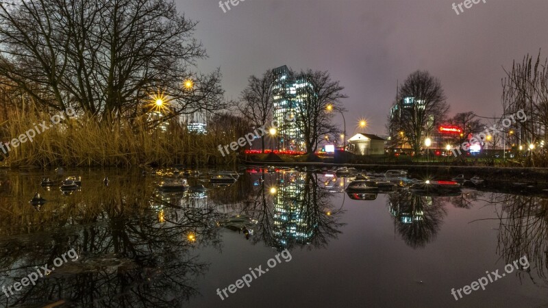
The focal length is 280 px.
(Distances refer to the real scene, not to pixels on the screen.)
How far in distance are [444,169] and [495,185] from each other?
201 cm

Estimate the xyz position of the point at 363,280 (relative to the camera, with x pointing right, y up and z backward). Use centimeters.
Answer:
(48, -67, -148)

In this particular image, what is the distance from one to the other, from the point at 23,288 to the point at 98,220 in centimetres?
125

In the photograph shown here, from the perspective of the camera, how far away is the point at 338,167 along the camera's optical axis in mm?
14195

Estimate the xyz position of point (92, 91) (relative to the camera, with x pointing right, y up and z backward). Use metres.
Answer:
(-9.72, 3.35, -14.91)

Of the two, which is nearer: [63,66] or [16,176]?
[16,176]

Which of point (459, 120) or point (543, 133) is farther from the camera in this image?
point (459, 120)

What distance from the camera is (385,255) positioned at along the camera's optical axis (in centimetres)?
187

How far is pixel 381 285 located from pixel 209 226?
4.87 feet

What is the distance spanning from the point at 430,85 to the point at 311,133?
61.2 ft

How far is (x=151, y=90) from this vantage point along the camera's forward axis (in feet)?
49.5

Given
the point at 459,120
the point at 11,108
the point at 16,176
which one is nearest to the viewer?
the point at 16,176

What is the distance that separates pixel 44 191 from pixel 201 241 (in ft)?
10.9

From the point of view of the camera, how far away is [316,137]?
41031 millimetres

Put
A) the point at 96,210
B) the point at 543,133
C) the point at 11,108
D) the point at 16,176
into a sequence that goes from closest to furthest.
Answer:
1. the point at 96,210
2. the point at 16,176
3. the point at 543,133
4. the point at 11,108

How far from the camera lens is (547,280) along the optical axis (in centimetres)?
148

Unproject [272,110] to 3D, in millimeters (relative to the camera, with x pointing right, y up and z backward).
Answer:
(-283, 7189, -46094)

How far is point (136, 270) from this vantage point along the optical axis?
1.50 m

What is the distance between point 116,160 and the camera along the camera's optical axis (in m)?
9.48

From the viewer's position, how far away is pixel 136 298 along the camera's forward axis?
4.08 feet

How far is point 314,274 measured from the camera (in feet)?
5.11

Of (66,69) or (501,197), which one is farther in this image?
(66,69)

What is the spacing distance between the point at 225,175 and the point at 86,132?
5.52 metres
